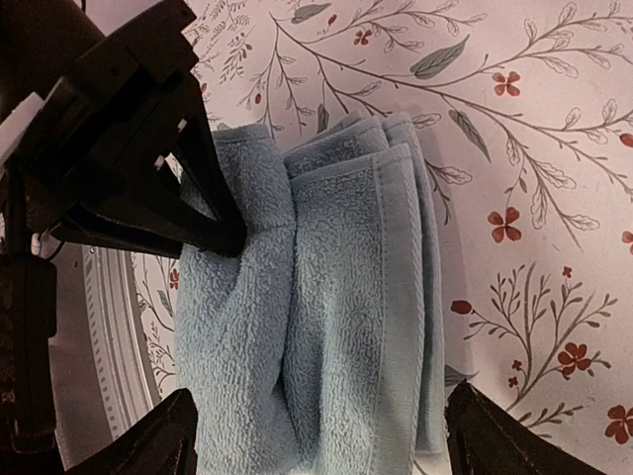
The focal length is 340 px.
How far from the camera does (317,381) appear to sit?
131mm

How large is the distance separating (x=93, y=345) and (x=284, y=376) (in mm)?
318

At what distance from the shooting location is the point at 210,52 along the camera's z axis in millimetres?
262

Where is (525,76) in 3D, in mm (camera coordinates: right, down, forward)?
(89, -68, 115)

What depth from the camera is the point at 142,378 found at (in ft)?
0.811

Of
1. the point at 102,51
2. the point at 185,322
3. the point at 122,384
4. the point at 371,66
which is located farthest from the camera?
the point at 122,384

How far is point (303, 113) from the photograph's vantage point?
0.602 feet

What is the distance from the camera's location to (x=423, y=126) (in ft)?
0.463

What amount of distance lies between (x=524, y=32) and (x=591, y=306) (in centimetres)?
12.1

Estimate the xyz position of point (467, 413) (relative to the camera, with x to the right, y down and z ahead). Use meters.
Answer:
(0.042, 0.050, 0.080)

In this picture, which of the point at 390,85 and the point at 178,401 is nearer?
the point at 178,401

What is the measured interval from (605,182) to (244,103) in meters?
0.213

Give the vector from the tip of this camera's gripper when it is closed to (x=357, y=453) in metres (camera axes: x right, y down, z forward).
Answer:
(0.014, 0.033, 0.019)

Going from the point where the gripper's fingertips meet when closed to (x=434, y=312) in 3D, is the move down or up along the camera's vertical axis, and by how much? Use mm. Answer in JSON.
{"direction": "up", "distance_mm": 23}

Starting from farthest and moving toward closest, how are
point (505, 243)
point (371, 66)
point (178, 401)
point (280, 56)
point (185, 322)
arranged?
point (280, 56) → point (371, 66) → point (185, 322) → point (505, 243) → point (178, 401)

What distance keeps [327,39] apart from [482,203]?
0.448ft

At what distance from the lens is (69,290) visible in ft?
1.316

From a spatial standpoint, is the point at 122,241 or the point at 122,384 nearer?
the point at 122,241

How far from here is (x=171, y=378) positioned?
22.2cm

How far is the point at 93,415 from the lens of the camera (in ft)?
1.042

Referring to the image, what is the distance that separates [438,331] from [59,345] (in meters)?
0.587

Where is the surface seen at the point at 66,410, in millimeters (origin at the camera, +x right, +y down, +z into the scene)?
(-419, 292, 401)

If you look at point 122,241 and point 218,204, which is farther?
point 218,204

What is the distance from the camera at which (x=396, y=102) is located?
0.494 feet

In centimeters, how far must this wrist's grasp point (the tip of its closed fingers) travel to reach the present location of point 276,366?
4.0

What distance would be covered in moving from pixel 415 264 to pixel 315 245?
1.73 inches

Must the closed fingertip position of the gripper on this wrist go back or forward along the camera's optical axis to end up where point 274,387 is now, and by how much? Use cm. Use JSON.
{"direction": "forward", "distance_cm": 3.5}
